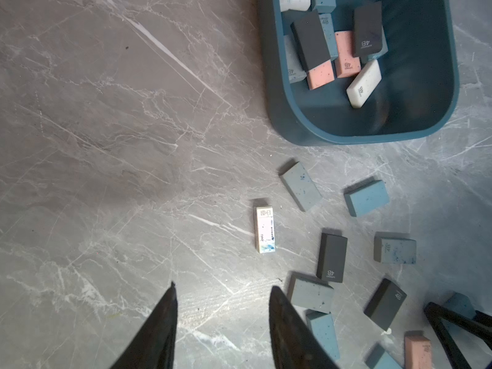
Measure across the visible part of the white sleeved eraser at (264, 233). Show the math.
Actual span: about 4.3 cm
Edges: (262, 206), (266, 252)
Span in the image = sqrt((266 - 262)^2 + (252 - 206)^2) = 46 px
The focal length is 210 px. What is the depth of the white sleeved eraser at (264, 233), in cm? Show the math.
Depth = focal length * actual span / span in the image = 210 * 4.3 / 46 = 19.6 cm
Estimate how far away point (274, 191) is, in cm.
22.1
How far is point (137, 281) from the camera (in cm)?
19.7
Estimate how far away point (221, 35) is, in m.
0.220
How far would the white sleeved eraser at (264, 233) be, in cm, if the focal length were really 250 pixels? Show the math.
Depth = focal length * actual span / span in the image = 250 * 4.3 / 46 = 23.4 cm
